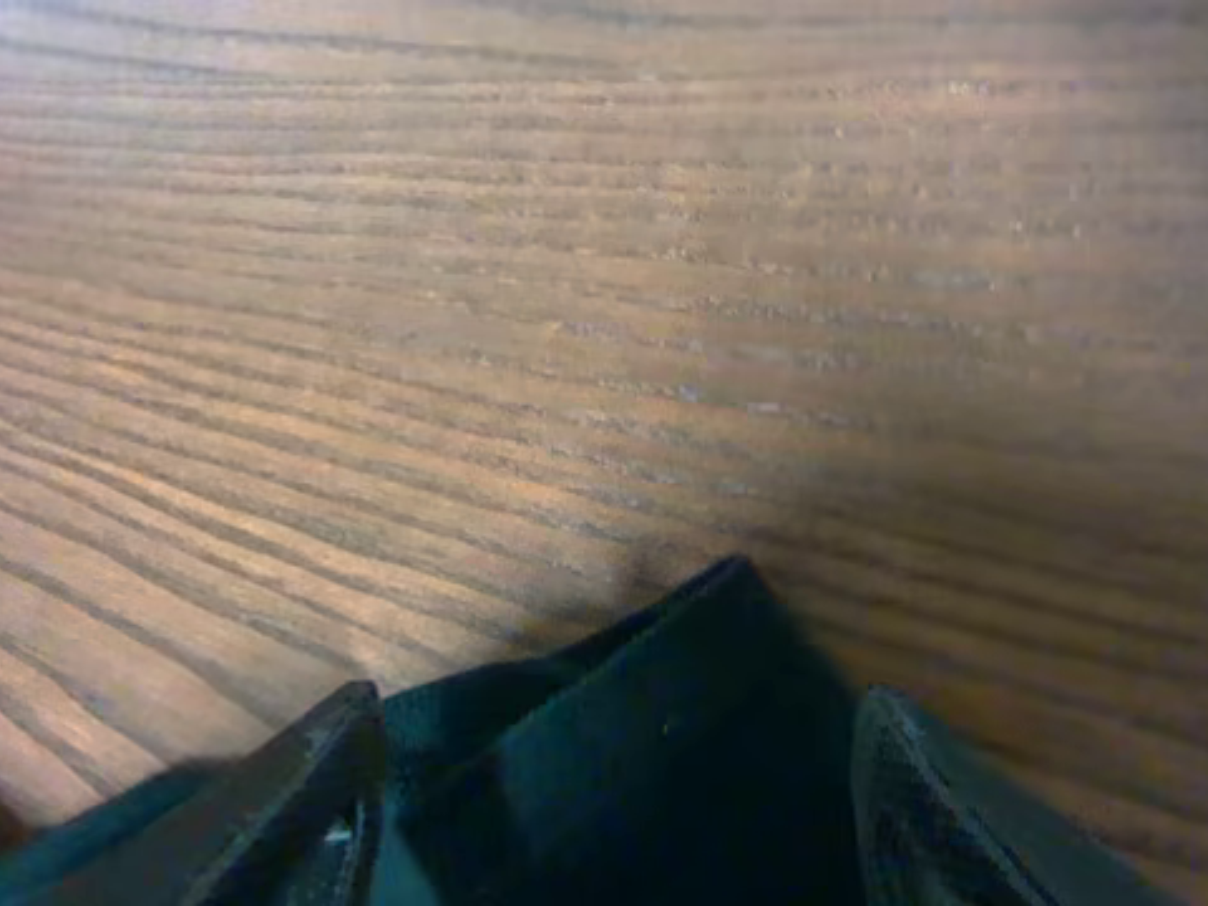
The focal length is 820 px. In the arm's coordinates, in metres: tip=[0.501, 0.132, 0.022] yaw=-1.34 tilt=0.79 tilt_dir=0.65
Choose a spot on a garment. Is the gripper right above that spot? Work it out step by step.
Garment: pixel (663, 766)
Going straight down, the gripper lands at: (668, 739)
Offset right in the picture ≈ -0.001 m
Offset up in the picture ≈ -0.004 m
Picture right, in the arm's axes = (cos(yaw), sin(yaw)) = (cos(-1.34), sin(-1.34)) = (0.229, -0.973)
Picture up, in the arm's axes = (-sin(yaw), cos(yaw)) = (0.973, 0.229)
Move = offset right · picture right + offset up · picture up = -0.001 · (0.229, -0.973) + (-0.004) · (0.973, 0.229) = (-0.004, 0.000) m
Goal = tip + move = (0.501, 0.132) + (-0.004, 0.000) = (0.497, 0.132) m
Distance to move = √((-0.004)² + 0.000²) = 0.004 m
Lined up (within 0.02 m)? 0.004 < 0.02, so yes
